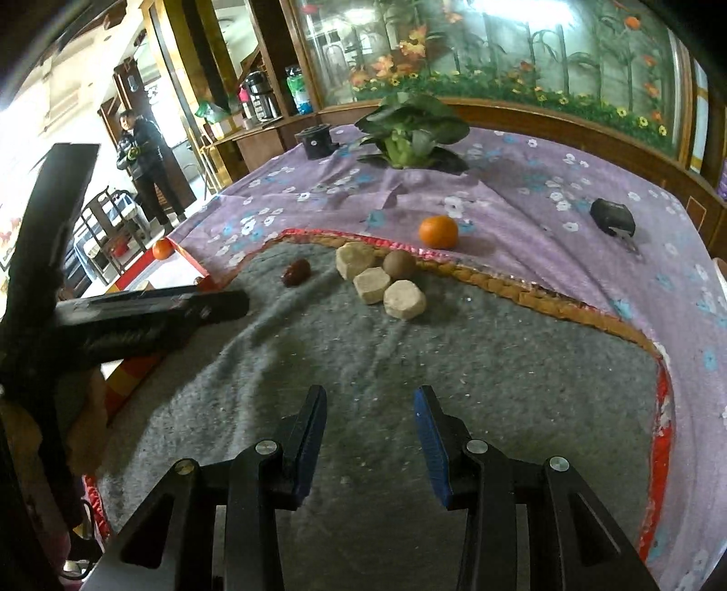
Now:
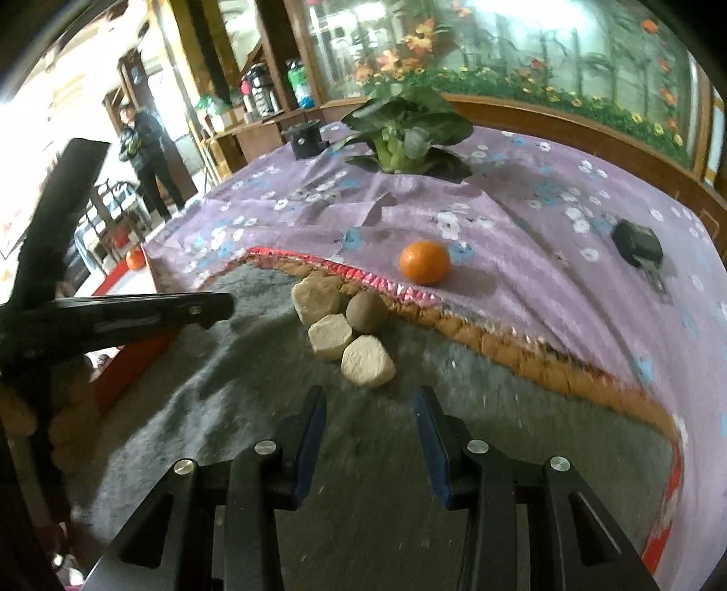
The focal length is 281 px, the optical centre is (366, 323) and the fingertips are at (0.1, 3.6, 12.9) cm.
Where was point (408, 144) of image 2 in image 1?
[416, 143]
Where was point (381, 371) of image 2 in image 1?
[417, 301]
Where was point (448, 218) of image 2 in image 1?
[454, 201]
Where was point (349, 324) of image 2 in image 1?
[387, 273]
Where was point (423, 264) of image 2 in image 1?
[438, 233]
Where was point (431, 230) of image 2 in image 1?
[440, 211]
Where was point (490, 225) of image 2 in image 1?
[488, 204]
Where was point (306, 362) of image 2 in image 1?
[351, 307]
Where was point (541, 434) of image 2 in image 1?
[543, 348]
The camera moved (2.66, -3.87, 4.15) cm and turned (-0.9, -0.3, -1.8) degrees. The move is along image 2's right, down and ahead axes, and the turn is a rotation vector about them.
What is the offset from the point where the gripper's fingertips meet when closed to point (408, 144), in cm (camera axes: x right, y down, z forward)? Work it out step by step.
In image 1: (416, 143)
Lens distortion: too large to triangulate
Estimated depth ≈ 24.3 cm
Right of the camera ≈ 4.3 cm
Down from the camera ≈ -18.2 cm
From the fingertips = (right, down, depth) - fingertips = (4.3, -18.2, 24.3) - (0.1, 3.6, 12.9) = (4.2, -21.8, 11.4) cm
If I closed now, would that point be between the fingertips? no
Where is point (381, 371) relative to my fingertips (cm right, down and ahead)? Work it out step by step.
In image 1: (417, 301)
Lens distortion: small
Corrected for the turn = (417, 301) rotated by (0.9, 0.3, 1.8) degrees = (419, 298)
Disparity in y = 298 - 371 = -73 px
Pixels from centre = 298 - 323 = -25 px
Depth = (focal length · move down - pixels from centre · move ahead) / disparity = (281 · (-3.87) - (-25) · 4.15) / (-73) = (-1087.47 - (-103.75)) / (-73) = -983.72 / (-73) = 13.5 cm
Right of the camera = (x - centre x) · depth / focal length = (381 - 366) · 13.5 / 281 = 0.7 cm
Down from the camera = (y - centre y) · depth / focal length = (371 - 323) · 13.5 / 281 = 2.3 cm
From the fingertips = (right, down, depth) - fingertips = (0.7, 2.3, 13.5) - (0.1, 3.6, 12.9) = (0.6, -1.3, 0.6) cm
If I closed now, would that point be between the fingertips? maybe
